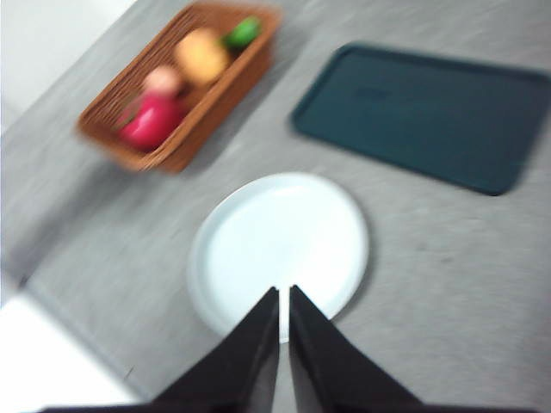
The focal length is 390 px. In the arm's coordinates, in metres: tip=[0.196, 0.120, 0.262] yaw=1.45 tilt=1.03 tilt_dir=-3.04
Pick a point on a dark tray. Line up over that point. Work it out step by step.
Dark tray: at (458, 122)
Spot straight below the gripper: (386, 410)
Gap right in the image ≈ 0.118 m
Gap up in the image ≈ 0.267 m
Image right, in the arm's axes = (cos(yaw), sin(yaw)) = (cos(1.45), sin(1.45)) = (0.121, 0.993)
Image up, in the arm's axes = (-sin(yaw), cos(yaw)) = (-0.993, 0.121)
Move = gap right × image right + gap up × image up = 0.118 × (0.121, 0.993) + 0.267 × (-0.993, 0.121) = (-0.251, 0.149) m
Target = tip + move = (0.196, 0.120) + (-0.251, 0.149) = (-0.055, 0.269) m
Distance to move = √((-0.251)² + 0.149²) = 0.292 m
Lined up before moving (within 0.02 m)? 0.292 ≥ 0.02, so no
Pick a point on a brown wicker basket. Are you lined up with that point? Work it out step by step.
Brown wicker basket: at (211, 103)
Spot straight below the gripper: (386, 410)
Gap right in the image ≈ -0.150 m
Gap up in the image ≈ 0.330 m
Image right, in the arm's axes = (cos(yaw), sin(yaw)) = (cos(1.45), sin(1.45)) = (0.121, 0.993)
Image up, in the arm's axes = (-sin(yaw), cos(yaw)) = (-0.993, 0.121)
Move = gap right × image right + gap up × image up = -0.150 × (0.121, 0.993) + 0.330 × (-0.993, 0.121) = (-0.346, -0.109) m
Target = tip + move = (0.196, 0.120) + (-0.346, -0.109) = (-0.150, 0.011) m
Distance to move = √((-0.346)² + (-0.109)²) = 0.363 m
Lined up (within 0.02 m)? 0.363 ≥ 0.02, so no
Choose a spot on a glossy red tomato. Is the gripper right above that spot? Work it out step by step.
Glossy red tomato: at (148, 120)
Spot straight below the gripper: (386, 410)
Gap right in the image ≈ -0.238 m
Gap up in the image ≈ 0.329 m
Image right, in the arm's axes = (cos(yaw), sin(yaw)) = (cos(1.45), sin(1.45)) = (0.121, 0.993)
Image up, in the arm's axes = (-sin(yaw), cos(yaw)) = (-0.993, 0.121)
Move = gap right × image right + gap up × image up = -0.238 × (0.121, 0.993) + 0.329 × (-0.993, 0.121) = (-0.355, -0.197) m
Target = tip + move = (0.196, 0.120) + (-0.355, -0.197) = (-0.159, -0.077) m
Distance to move = √((-0.355)² + (-0.197)²) = 0.406 m
Lined up (within 0.02 m)? 0.406 ≥ 0.02, so no
